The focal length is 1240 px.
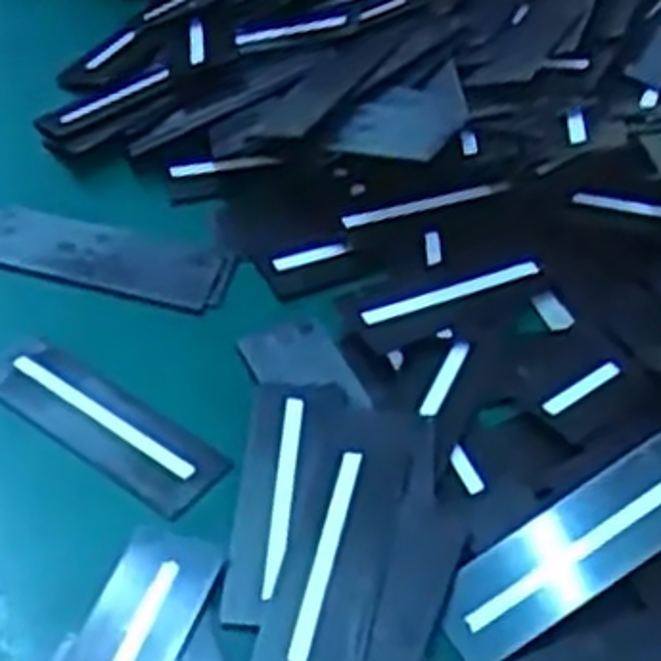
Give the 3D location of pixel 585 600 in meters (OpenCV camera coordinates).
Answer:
(0.075, 0.079, 0.361)

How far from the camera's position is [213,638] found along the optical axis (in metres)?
0.351

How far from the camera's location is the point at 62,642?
1.151 feet

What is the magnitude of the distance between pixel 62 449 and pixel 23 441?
0.013 m

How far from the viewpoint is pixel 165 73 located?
0.532 m

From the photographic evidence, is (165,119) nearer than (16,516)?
No

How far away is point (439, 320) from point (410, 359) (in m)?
0.022

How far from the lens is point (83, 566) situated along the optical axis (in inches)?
14.60

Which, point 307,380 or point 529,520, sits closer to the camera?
point 529,520

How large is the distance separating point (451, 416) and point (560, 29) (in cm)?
16.5

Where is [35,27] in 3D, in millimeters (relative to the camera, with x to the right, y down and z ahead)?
(-136, -139, 570)

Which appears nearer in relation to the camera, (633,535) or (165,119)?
(633,535)

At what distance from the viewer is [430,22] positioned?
20.02 inches

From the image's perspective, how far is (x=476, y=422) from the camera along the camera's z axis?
417mm

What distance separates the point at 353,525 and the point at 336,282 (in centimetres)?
11.4

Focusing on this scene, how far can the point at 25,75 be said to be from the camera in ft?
1.793

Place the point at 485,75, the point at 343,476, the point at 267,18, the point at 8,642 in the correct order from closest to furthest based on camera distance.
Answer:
the point at 8,642, the point at 343,476, the point at 485,75, the point at 267,18

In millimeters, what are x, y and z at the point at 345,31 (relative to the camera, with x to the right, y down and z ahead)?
(6, -124, 520)

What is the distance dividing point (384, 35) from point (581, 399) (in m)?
0.183

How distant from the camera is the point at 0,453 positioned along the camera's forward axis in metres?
0.398

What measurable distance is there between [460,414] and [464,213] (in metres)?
0.094

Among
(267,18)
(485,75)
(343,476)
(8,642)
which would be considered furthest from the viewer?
(267,18)

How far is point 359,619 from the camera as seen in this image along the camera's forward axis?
35.7 centimetres
